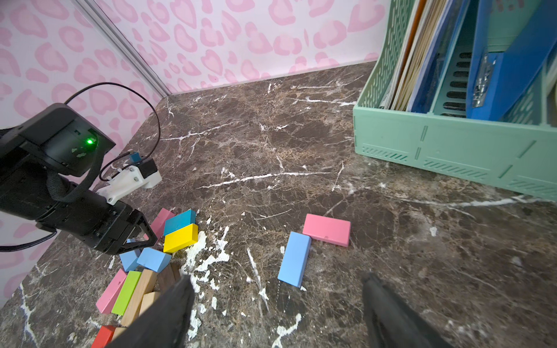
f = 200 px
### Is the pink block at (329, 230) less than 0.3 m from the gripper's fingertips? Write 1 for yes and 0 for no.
1

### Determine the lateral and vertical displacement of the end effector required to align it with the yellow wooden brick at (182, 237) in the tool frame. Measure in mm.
168 mm left / 159 mm down

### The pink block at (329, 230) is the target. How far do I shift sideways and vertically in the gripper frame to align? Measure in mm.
70 mm right / 91 mm down

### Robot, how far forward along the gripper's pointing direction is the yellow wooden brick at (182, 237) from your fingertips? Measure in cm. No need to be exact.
approximately 20 cm

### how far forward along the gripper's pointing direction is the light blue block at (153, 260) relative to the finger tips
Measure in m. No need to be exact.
approximately 0.18 m

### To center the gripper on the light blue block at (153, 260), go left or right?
left

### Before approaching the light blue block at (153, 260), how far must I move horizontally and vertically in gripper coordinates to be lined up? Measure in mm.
217 mm left / 190 mm down

